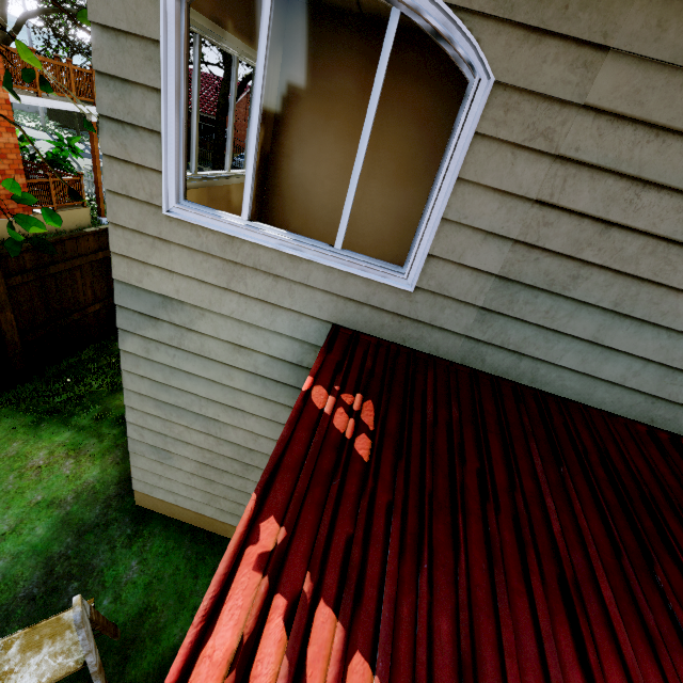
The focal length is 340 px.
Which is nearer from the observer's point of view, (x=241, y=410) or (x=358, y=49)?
(x=241, y=410)

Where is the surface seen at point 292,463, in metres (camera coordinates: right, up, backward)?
(-0.25, -0.64, -1.78)

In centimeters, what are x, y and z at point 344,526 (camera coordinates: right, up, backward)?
(1, -87, -160)

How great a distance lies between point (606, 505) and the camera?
2.00 metres

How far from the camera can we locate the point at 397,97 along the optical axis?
177 inches

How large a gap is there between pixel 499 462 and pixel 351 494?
0.99m

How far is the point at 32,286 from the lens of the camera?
5.50m

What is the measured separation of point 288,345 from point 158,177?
1601 mm

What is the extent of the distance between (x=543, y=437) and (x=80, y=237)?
7.51 meters

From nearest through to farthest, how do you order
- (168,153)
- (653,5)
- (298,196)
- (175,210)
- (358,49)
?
(653,5)
(168,153)
(175,210)
(358,49)
(298,196)

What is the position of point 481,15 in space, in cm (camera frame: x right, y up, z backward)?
(74, 172, -180)

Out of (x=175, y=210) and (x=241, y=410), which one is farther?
(x=241, y=410)

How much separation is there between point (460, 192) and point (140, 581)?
5.21m

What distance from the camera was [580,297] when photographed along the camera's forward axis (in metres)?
2.33

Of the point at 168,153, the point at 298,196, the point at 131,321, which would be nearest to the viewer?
the point at 168,153

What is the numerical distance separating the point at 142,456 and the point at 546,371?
14.5 ft

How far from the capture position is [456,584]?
4.95ft

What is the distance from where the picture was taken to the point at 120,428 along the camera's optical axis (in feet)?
18.5

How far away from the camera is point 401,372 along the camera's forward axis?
2539 millimetres

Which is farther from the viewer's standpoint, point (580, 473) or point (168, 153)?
point (168, 153)

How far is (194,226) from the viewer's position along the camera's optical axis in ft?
8.70

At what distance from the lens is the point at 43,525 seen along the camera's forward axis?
423 cm

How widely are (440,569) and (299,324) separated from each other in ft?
6.37
